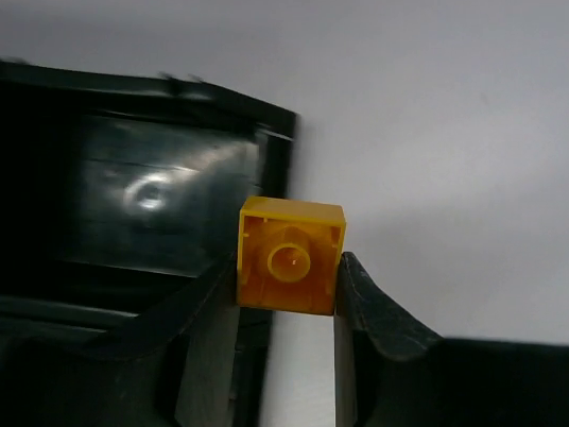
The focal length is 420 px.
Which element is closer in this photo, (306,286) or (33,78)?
(306,286)

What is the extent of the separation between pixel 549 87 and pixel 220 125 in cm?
20.9

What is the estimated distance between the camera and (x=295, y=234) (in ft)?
0.41

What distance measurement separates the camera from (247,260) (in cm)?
13.2

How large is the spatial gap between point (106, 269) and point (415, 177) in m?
0.21

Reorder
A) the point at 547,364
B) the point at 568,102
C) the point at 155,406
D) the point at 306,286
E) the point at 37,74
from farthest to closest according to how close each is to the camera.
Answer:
the point at 568,102
the point at 37,74
the point at 306,286
the point at 155,406
the point at 547,364

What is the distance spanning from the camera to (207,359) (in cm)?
9.7

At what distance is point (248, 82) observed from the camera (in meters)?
0.27

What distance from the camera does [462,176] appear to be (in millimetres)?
263

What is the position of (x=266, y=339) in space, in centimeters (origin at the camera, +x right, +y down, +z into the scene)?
(-1.0, 7.3, 24.1)

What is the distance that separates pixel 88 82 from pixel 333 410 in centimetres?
24.3

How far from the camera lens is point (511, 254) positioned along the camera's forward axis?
263 mm

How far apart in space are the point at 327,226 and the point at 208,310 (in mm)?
45

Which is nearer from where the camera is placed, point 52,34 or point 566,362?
point 566,362

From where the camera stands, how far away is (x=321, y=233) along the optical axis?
0.416 ft

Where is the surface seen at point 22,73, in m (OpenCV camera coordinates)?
(-0.123, -0.066, 0.197)

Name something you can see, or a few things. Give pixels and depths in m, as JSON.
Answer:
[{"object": "black tray", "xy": [275, 116], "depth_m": 0.222}, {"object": "small orange lego", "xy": [291, 256], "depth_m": 0.127}]

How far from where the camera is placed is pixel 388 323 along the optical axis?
0.276 feet
